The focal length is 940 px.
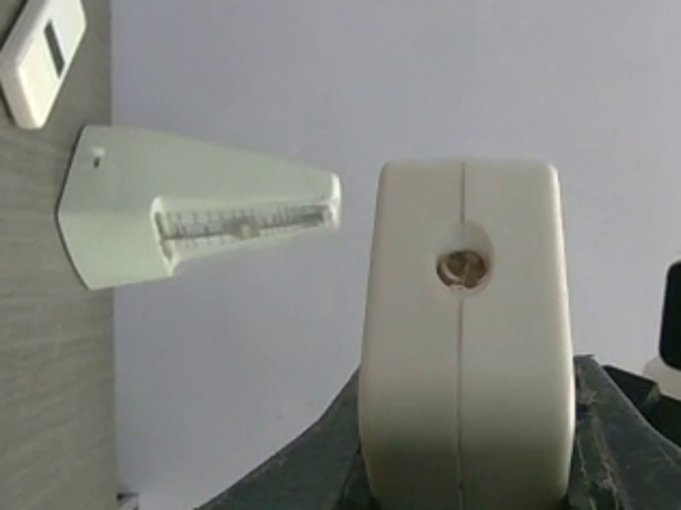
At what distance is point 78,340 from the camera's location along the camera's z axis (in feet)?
2.52

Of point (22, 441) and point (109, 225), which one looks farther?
point (109, 225)

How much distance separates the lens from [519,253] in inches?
3.76

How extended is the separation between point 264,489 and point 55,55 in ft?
2.08

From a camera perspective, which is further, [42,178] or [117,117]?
[117,117]

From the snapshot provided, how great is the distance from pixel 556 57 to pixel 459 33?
0.10 meters

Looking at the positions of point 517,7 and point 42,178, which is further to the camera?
point 517,7

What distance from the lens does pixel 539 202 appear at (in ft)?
0.33

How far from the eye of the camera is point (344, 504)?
0.281 feet

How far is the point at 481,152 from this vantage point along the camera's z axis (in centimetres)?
87.3

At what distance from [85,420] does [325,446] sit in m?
0.71

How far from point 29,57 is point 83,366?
0.26 metres

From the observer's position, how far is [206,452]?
88.3cm

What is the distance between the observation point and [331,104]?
0.88 meters

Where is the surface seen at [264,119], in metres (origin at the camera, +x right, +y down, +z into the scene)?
(-0.065, -0.125, 0.884)

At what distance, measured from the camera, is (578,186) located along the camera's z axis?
0.87 m

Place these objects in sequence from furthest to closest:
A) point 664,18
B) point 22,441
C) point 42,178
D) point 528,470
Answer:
1. point 664,18
2. point 42,178
3. point 22,441
4. point 528,470

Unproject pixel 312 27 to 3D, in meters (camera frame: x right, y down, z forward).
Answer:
(-0.023, -0.212, 0.883)

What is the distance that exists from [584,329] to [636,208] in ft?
0.42

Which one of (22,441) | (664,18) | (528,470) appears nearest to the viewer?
(528,470)

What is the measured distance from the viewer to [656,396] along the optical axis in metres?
0.30

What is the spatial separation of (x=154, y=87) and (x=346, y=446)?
32.42 inches

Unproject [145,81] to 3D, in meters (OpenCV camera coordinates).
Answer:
(-0.171, -0.158, 0.889)
